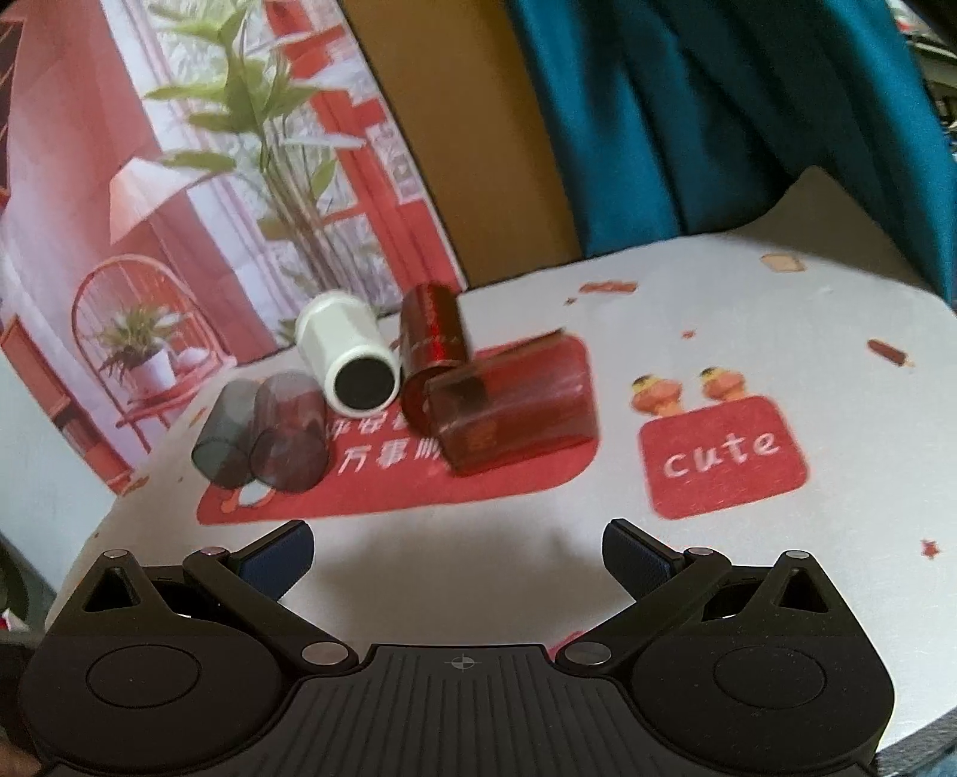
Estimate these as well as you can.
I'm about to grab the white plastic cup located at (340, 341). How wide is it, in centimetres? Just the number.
6.6

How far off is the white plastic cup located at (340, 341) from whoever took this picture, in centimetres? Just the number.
36.1

